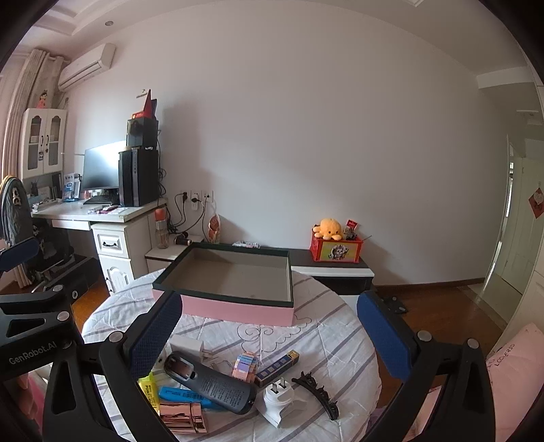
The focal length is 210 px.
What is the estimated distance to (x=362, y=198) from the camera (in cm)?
142.7

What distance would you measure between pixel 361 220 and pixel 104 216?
1729 millimetres

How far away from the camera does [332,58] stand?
3.627 feet

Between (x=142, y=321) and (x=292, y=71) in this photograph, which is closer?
(x=142, y=321)

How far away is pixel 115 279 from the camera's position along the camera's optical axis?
106.2 centimetres

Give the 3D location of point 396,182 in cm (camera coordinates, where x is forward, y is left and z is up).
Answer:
(137.9, -100.0, 38.9)

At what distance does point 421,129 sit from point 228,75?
157.8 cm

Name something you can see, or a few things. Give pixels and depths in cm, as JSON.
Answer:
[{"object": "empty box", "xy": [235, 311], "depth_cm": 36.3}, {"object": "remote", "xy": [211, 384], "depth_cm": 20.4}, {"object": "counter", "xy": [326, 343], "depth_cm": 32.1}]

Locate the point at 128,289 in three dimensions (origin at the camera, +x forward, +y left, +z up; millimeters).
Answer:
(410, 335, -135)

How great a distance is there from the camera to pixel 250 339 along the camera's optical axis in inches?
12.95

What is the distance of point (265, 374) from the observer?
244mm

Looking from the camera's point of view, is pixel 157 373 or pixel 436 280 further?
pixel 436 280

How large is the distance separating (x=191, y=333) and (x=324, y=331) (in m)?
0.242

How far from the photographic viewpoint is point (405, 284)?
1.651 m

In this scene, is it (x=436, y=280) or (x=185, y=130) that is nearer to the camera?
(x=185, y=130)

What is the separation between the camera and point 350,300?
4.036ft

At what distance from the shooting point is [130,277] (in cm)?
104.9

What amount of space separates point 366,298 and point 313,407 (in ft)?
0.735
